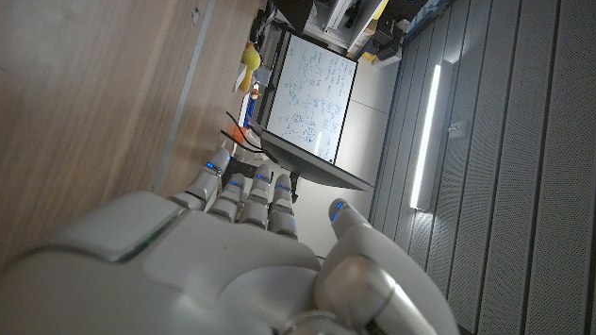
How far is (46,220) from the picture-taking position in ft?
0.387

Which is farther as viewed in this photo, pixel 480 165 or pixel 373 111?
pixel 373 111

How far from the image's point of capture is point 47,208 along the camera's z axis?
0.117 meters

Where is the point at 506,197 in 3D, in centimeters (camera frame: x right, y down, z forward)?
(119.9, 16.2, 122.8)

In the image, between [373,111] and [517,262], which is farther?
[373,111]

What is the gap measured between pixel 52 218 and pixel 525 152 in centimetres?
178.4

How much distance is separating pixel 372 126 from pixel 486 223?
5.116 ft

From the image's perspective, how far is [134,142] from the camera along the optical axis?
7.17 inches

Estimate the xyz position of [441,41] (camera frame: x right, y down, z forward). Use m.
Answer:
(1.394, -1.123, 2.095)

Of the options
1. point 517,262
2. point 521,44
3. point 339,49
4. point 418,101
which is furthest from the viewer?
point 339,49

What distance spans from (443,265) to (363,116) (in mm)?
1680

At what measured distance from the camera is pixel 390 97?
2.700m

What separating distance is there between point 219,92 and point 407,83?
2.598 metres

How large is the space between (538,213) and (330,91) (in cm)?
171.8

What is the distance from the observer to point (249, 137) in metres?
1.440

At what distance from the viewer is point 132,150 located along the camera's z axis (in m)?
0.182

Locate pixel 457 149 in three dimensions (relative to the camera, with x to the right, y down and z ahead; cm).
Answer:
(120.9, -12.3, 161.9)

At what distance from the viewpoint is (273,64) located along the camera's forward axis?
85.64 inches

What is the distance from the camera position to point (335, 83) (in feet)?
7.315

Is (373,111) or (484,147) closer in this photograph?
(484,147)

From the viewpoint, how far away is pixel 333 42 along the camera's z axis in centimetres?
241.7

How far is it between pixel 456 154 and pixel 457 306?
3.167 feet

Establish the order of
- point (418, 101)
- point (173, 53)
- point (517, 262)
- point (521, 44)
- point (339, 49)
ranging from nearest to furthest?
point (173, 53), point (517, 262), point (521, 44), point (418, 101), point (339, 49)
